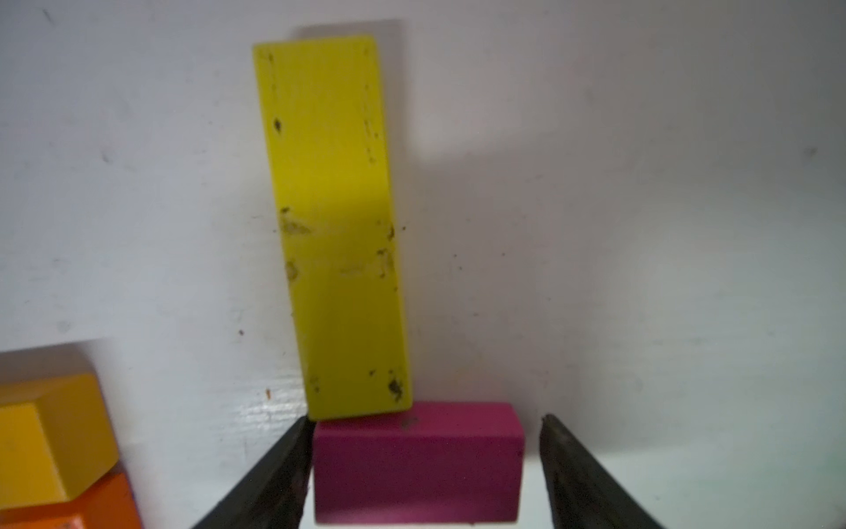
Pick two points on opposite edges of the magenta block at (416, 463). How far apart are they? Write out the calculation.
Physical size ≈ 5.5 cm
Edges: (312, 464), (523, 462)
Apparent size = √((523 − 312)² + (464 − 462)²) = 211 px
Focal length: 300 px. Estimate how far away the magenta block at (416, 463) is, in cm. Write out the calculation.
Distance from the camera = focal length × physical size ÷ apparent size = 300 × 5.5 ÷ 211 = 7.8 cm
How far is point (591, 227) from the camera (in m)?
0.089
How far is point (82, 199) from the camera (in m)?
0.079
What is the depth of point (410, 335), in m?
0.093
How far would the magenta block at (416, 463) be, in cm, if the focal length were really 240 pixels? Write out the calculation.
Distance from the camera = focal length × physical size ÷ apparent size = 240 × 5.5 ÷ 211 = 6.3 cm
